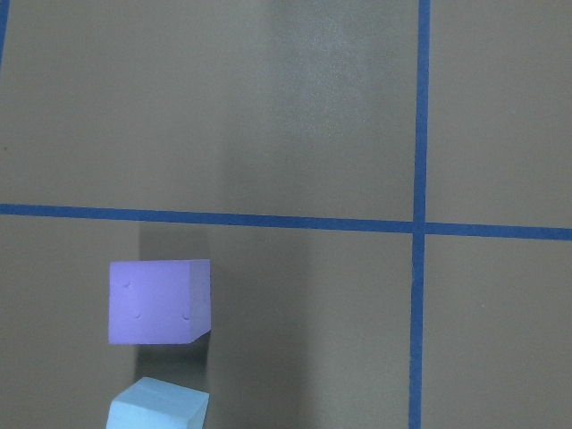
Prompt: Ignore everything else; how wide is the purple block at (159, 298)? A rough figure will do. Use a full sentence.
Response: The estimated width of the purple block at (159, 298) is 78 mm.

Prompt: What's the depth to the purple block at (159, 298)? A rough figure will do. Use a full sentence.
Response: The depth at the purple block at (159, 298) is 302 mm.

